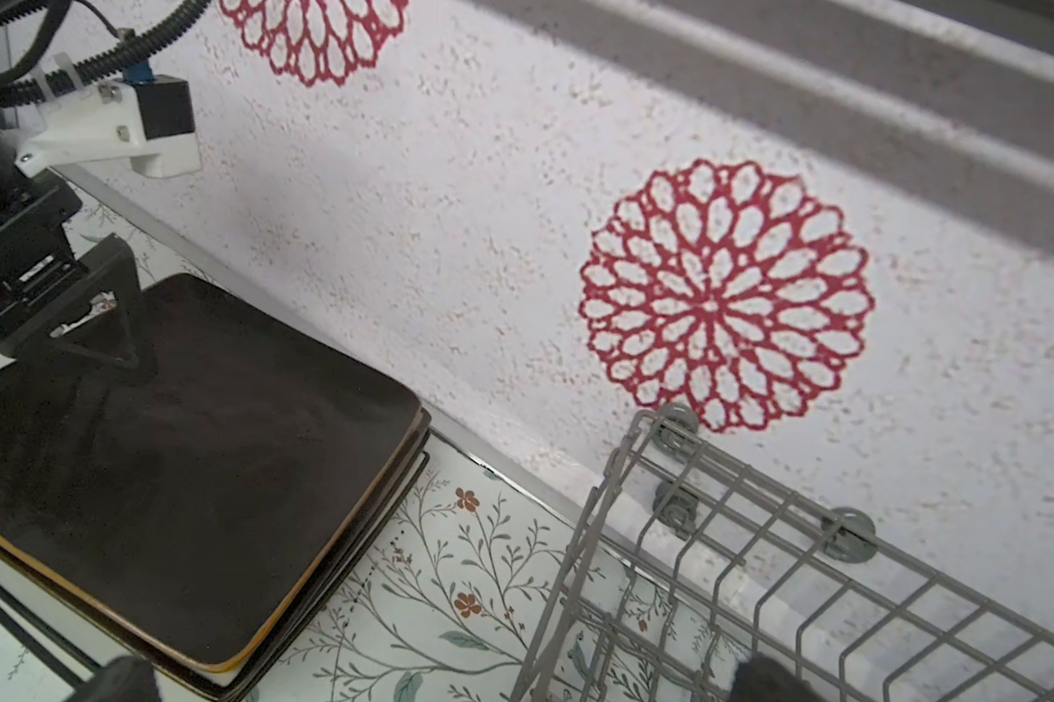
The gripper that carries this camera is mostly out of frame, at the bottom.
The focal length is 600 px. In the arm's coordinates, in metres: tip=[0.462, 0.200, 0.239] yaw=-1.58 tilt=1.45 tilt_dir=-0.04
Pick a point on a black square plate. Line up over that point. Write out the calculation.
Black square plate: pixel (171, 460)
Spot straight below the gripper: below the picture
Offset right in the picture ≈ -0.107 m
Offset up in the picture ≈ 0.184 m
Picture right, in the arm's axes = (cos(yaw), sin(yaw)) = (cos(-1.58), sin(-1.58)) = (-0.009, -1.000)
Picture up, in the arm's axes = (-sin(yaw), cos(yaw)) = (1.000, -0.009)
Move = offset right × picture right + offset up × picture up = -0.107 × (-0.009, -1.000) + 0.184 × (1.000, -0.009) = (0.185, 0.105) m
Target = tip + move = (0.462, 0.200) + (0.185, 0.105) = (0.647, 0.305) m
Length of the move = √(0.185² + 0.105²) = 0.213 m
Lined up to begin with (within 0.02 m)? 0.213 ≥ 0.02, so no
